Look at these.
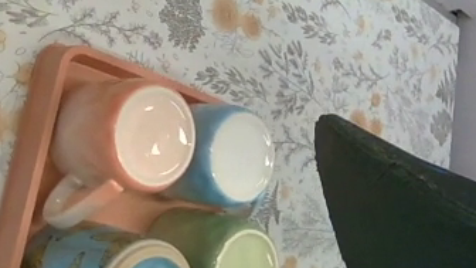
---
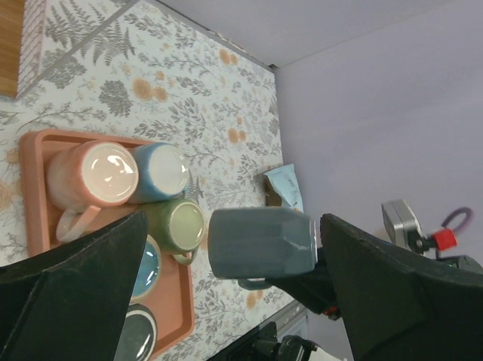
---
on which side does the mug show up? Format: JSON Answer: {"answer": "left"}
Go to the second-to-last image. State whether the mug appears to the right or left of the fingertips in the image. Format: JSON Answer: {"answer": "left"}
